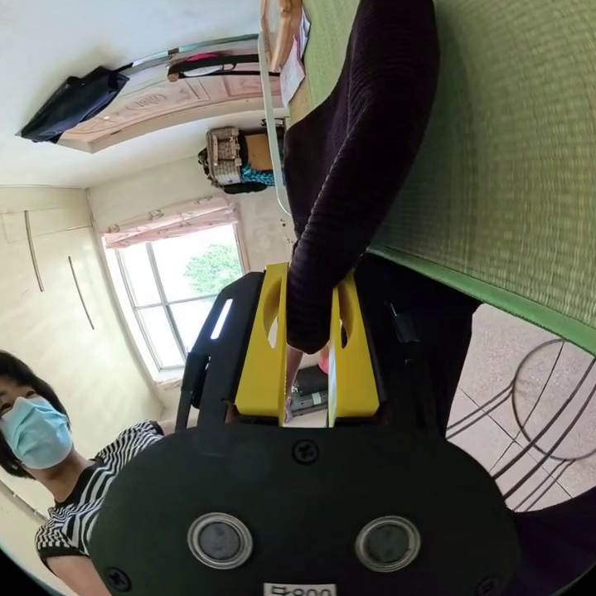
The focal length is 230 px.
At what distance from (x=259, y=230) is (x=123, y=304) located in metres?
2.90

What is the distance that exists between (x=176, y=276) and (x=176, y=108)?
108.81 inches

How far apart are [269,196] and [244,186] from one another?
521 millimetres

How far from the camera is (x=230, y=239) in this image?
360.2cm

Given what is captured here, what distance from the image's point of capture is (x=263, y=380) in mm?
70

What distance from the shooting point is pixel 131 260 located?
346.9 cm

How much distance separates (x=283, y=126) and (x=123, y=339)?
4412 mm

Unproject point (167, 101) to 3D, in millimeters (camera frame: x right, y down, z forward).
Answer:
(-1190, -1697, 1394)

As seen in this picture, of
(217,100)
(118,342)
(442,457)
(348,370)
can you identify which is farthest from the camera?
(118,342)

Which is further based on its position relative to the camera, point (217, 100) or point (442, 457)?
point (217, 100)

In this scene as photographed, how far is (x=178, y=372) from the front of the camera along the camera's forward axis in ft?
13.83

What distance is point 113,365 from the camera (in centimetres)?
319.4

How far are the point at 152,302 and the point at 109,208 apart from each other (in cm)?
183.0

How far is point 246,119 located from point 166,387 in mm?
4882

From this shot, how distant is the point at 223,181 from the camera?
2556mm

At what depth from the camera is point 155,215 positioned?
121.83 inches

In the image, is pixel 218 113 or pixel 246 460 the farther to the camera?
pixel 218 113

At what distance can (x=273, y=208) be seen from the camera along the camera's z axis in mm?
3387

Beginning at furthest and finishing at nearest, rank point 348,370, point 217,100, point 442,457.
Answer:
1. point 217,100
2. point 348,370
3. point 442,457

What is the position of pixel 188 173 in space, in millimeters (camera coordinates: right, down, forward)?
(-1668, -1822, 2944)

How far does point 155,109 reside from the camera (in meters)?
1.46

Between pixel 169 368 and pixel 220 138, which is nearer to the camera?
pixel 220 138

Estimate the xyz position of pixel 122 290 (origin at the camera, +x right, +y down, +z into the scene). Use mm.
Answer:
(-3244, -63, 3586)
